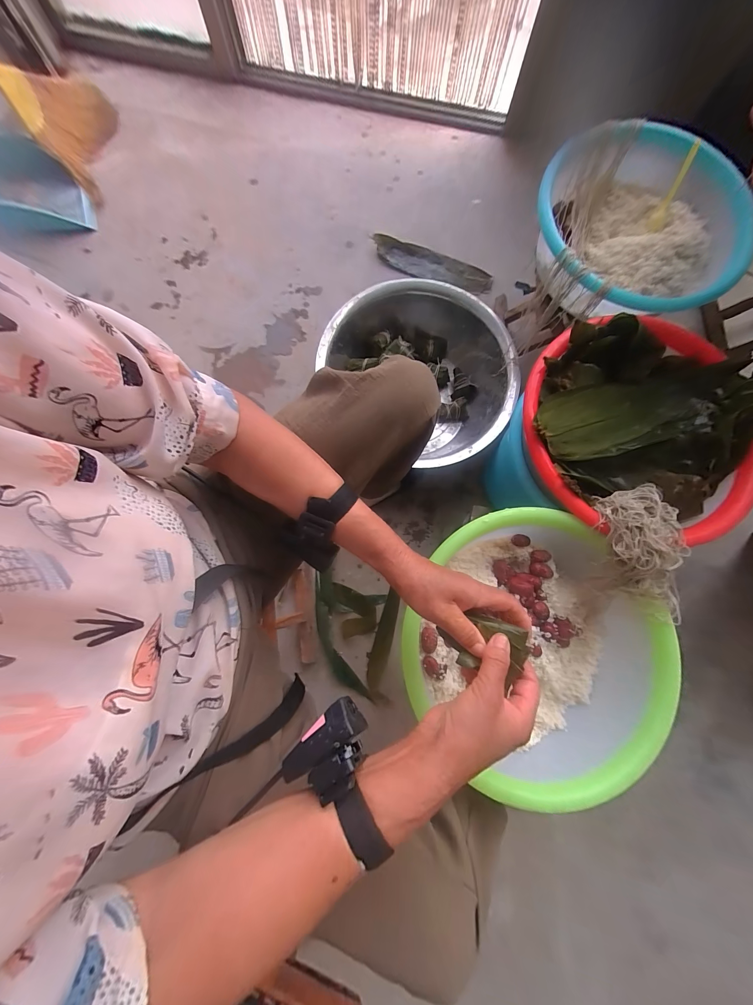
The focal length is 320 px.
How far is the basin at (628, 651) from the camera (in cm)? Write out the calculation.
Endpoints: (540, 508), (540, 813)
Actual size ≈ 46.2 cm
Size in pixels = 813 - 508 = 305 px
Distance from the camera = focal length × actual size / size in pixels = 320 × 46.2 / 305 = 48.5 cm
